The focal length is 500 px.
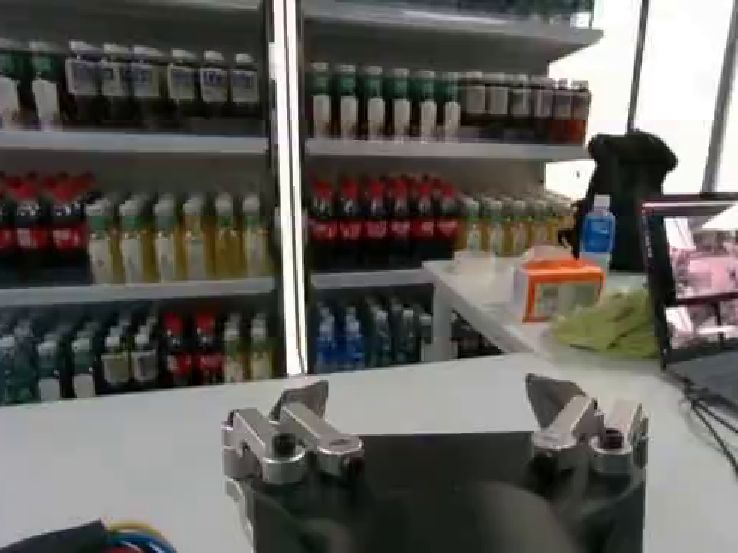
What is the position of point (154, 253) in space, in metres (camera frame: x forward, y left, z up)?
(1.314, 0.538, 0.058)

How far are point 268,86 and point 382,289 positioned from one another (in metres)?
0.719

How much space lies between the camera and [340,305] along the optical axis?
1.584 meters

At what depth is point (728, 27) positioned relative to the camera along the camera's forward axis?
207.3 centimetres

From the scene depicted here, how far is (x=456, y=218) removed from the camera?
4.722 feet

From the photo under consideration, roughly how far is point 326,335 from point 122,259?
1.797ft

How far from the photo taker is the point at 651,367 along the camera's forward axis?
0.661 meters

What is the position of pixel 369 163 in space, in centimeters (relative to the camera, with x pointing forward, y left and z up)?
(165.4, -0.4, 37.2)

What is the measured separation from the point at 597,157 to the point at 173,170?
123.4 cm

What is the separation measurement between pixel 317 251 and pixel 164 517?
102.1 cm

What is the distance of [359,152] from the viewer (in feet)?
4.410

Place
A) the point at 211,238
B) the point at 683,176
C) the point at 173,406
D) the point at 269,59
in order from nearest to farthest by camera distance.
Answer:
1. the point at 173,406
2. the point at 269,59
3. the point at 211,238
4. the point at 683,176

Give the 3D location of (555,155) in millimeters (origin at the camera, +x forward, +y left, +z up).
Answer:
(1497, -579, 375)

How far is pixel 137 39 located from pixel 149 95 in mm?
355

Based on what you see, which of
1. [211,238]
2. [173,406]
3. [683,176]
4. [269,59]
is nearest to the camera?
[173,406]

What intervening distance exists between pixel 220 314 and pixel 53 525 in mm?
1079

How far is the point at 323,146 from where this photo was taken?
4.256ft

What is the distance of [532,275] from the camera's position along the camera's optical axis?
82.3cm

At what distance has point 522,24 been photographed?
4.544 ft

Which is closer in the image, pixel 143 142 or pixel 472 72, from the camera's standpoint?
pixel 143 142

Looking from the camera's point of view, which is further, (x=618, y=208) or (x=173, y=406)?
(x=618, y=208)

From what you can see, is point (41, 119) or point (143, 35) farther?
point (143, 35)

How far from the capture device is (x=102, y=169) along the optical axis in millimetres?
1538
